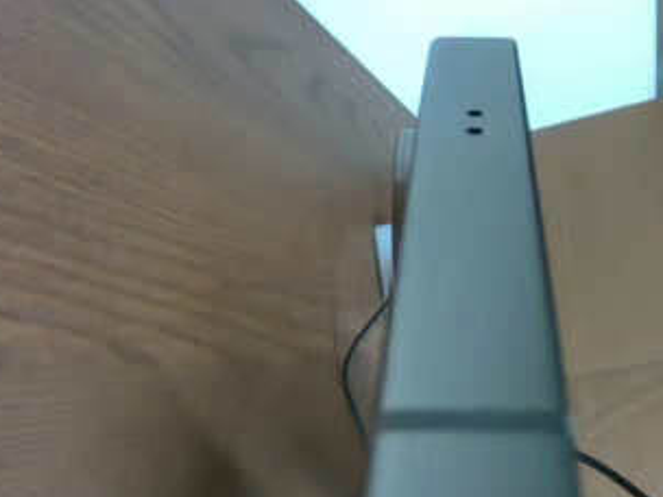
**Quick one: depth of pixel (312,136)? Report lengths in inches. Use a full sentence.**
Measured from the camera, pixel (312,136) is 27.2 inches away.

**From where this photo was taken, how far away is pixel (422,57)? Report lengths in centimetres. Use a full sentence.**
In this image, the depth of pixel (422,57) is roughly 87.5 centimetres.

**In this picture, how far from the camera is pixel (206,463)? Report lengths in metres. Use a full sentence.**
Pixel (206,463) lies at roughly 0.444 metres from the camera.

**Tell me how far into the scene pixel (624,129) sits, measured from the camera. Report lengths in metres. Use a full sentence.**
From where the picture was taken, pixel (624,129) is about 1.084 metres away.

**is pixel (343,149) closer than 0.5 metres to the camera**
nope

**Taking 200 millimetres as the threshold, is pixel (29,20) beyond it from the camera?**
yep

